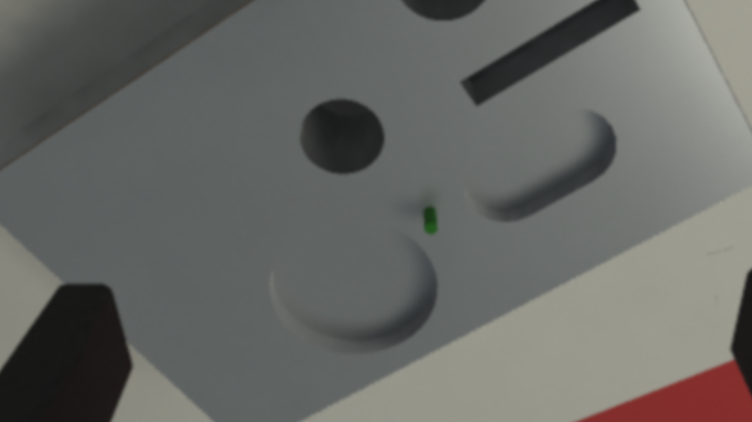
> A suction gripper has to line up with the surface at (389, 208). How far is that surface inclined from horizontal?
0°.
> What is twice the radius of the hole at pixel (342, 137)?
2.5 cm.
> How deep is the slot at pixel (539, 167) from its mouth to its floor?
0.7 cm.
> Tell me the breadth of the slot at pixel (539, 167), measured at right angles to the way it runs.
2.7 cm.
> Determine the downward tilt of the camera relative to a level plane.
58°.
